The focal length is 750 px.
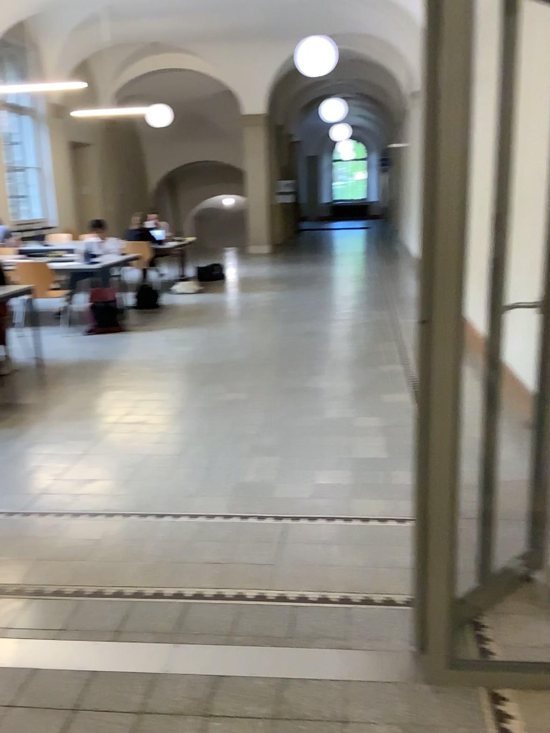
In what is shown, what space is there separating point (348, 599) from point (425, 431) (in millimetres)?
905

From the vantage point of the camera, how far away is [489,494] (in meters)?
2.32

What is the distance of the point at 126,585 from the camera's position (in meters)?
2.90

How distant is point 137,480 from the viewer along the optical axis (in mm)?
3988

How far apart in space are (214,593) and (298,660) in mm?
533

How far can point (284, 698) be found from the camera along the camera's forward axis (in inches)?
87.7

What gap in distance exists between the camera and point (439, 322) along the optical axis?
2058mm

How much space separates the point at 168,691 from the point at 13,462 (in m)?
2.39

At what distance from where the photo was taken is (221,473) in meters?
4.05

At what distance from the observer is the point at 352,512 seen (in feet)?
11.5

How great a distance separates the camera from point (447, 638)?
91.8 inches

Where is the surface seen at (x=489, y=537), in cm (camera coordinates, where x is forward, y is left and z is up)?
(240, -69, -55)

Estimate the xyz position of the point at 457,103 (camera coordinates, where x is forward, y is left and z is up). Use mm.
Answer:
(1938, -470, 675)

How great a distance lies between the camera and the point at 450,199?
1982 mm

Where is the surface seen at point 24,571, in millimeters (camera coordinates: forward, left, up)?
(3037, 1012, -832)

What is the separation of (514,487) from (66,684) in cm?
163
